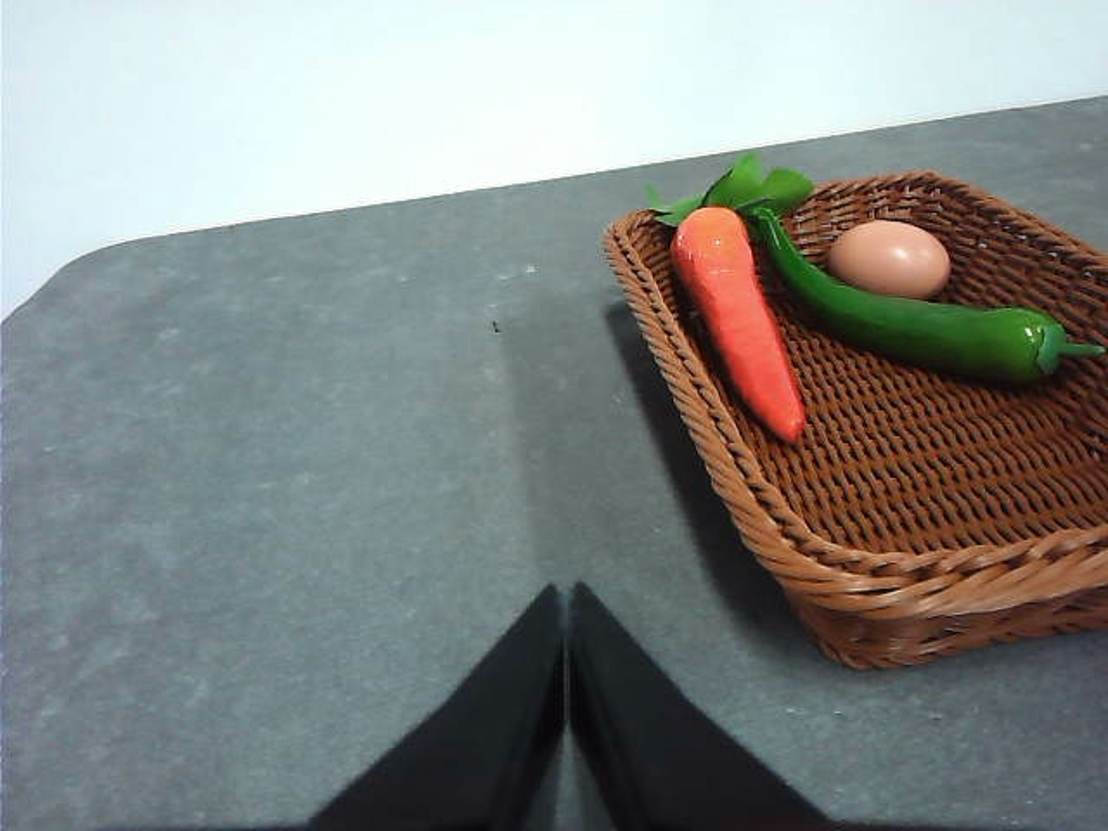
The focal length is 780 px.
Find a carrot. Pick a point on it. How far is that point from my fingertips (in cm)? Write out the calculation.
Where the fingertips would meet: pixel (573, 605), depth ≈ 12.3 cm
Carrot: pixel (743, 315), depth ≈ 35.5 cm
Ahead = object depth - fingertip depth = 35.5 - 12.3 = 23.2 cm
Right of the fingertips ≈ 7.9 cm
Down from the fingertips ≈ -7.5 cm
Total distance = √(ahead² + right² + down²) = √(23.2² + 7.9² + (-7.5)²) = 25.6 cm
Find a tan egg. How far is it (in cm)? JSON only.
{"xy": [887, 258], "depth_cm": 39.4}
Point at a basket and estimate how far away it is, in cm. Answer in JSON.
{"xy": [901, 573], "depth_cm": 19.3}
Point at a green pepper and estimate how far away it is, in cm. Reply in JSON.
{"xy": [901, 322], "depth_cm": 36.1}
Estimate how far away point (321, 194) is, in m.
0.694
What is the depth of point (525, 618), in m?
0.108
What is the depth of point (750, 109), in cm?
71.5
